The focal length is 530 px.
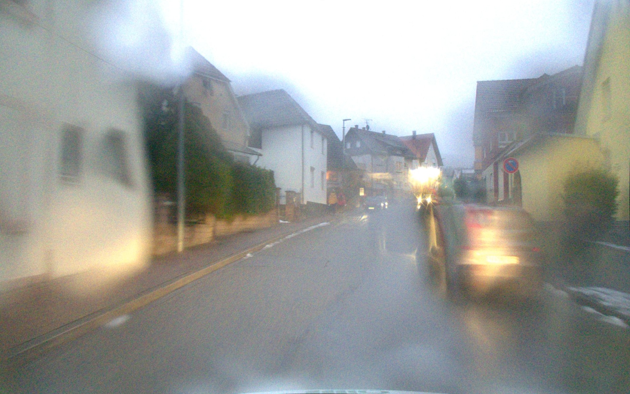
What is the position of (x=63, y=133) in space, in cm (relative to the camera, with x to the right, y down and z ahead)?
(-424, -95, 876)

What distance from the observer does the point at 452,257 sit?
9.36 m

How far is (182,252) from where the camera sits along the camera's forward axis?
12.7 m

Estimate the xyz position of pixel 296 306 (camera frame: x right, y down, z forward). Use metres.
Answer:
(-0.34, 1.54, 7.62)

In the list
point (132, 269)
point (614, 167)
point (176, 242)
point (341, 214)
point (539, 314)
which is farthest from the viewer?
point (341, 214)

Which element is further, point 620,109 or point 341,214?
point 341,214

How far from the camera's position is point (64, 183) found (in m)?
8.74

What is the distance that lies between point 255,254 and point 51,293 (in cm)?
643

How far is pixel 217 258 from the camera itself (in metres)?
11.6

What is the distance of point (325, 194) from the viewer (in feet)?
130

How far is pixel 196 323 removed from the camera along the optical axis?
6.61 metres

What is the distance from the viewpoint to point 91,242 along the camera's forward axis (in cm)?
950

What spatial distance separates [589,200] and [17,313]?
1580cm

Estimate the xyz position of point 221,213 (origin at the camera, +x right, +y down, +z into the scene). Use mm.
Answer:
(-3185, 605, 17078)

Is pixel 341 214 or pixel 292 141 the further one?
pixel 341 214

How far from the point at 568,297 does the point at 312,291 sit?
14.1 ft

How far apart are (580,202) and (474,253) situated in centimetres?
934

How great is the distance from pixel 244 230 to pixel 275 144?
16.5 m

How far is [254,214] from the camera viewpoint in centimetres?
2135

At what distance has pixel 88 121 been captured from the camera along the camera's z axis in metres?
9.47

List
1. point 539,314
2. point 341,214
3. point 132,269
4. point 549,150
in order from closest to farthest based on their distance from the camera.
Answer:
point 539,314, point 132,269, point 549,150, point 341,214

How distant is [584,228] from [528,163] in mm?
7572
